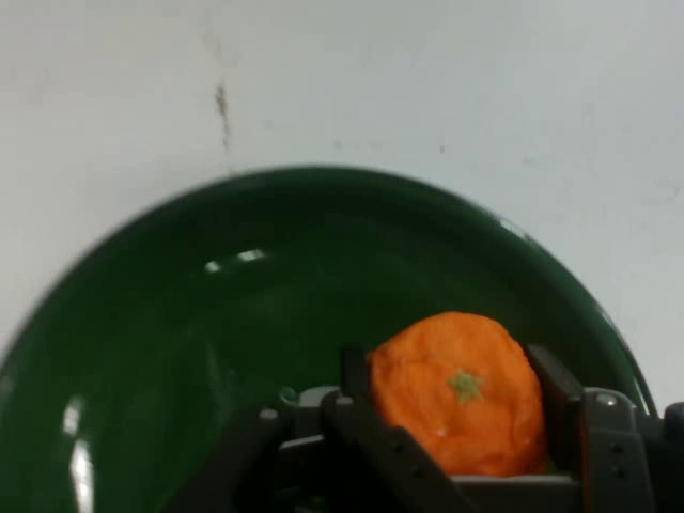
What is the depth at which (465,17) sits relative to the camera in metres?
0.33

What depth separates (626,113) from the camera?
1.008 feet

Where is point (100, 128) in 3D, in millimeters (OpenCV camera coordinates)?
(-111, -58, 300)

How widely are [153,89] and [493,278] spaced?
0.18 metres

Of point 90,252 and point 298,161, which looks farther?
point 298,161

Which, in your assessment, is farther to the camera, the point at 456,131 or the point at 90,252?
the point at 456,131

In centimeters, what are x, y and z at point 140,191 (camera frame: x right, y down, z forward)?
(-8.8, -2.8, 28.4)

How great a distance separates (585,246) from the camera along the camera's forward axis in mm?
275

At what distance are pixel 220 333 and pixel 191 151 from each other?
0.302 feet

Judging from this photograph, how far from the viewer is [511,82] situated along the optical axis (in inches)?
12.41

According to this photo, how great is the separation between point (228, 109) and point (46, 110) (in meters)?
0.08

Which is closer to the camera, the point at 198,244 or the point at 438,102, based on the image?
the point at 198,244

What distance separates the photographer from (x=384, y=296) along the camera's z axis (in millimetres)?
259

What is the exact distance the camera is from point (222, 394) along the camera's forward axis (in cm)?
24.1

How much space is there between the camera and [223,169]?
11.43 inches

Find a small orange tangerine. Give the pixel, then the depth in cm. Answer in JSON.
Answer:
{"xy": [459, 392], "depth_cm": 14.9}

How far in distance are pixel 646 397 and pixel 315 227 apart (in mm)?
134

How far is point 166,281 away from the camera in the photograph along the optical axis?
0.814ft
